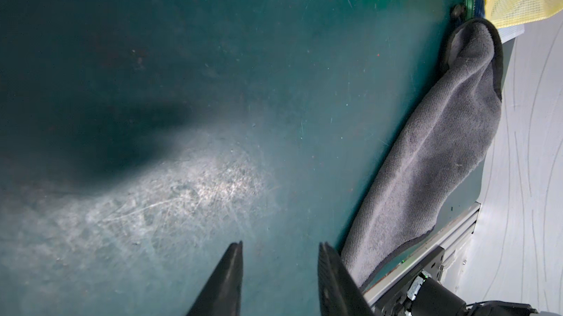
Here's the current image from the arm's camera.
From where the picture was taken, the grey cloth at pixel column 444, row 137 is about 27.2 cm away.
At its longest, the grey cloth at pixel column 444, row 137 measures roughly 30.0 cm.
